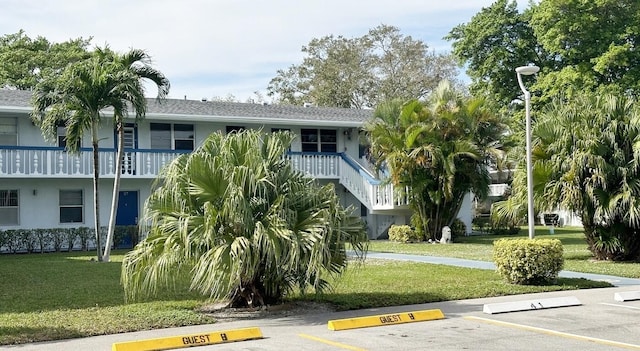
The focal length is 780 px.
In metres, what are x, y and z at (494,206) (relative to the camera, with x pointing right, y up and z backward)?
(4.60, -0.82, -20.47)

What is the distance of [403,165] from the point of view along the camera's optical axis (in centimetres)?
2633

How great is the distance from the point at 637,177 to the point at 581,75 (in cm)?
1912

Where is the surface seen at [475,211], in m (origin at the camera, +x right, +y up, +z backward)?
(8.34, -1.93, -41.69)

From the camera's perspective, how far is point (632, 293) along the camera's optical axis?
43.8ft

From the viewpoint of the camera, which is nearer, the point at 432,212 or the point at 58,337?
the point at 58,337

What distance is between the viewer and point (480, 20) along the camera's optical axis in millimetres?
40625

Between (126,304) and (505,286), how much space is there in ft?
22.5

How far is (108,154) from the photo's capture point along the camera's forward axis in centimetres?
2714

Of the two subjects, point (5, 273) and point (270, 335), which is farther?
point (5, 273)

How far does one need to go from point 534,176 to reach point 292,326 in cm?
1035

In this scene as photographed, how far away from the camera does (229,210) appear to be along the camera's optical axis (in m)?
11.2

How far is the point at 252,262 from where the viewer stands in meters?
11.1

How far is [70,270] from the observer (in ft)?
61.6

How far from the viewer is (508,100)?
133 feet

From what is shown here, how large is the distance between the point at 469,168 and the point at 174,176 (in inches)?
654

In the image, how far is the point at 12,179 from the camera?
2650cm

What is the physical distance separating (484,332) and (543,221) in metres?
33.6

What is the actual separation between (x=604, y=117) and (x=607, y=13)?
19.9 metres

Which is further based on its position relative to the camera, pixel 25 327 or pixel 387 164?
pixel 387 164

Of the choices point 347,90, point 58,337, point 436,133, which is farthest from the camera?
point 347,90

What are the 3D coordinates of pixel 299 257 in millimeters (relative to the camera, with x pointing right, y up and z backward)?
(-292, -1166, -11055)

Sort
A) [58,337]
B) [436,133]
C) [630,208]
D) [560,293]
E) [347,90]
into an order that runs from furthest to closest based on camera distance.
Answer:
[347,90] → [436,133] → [630,208] → [560,293] → [58,337]
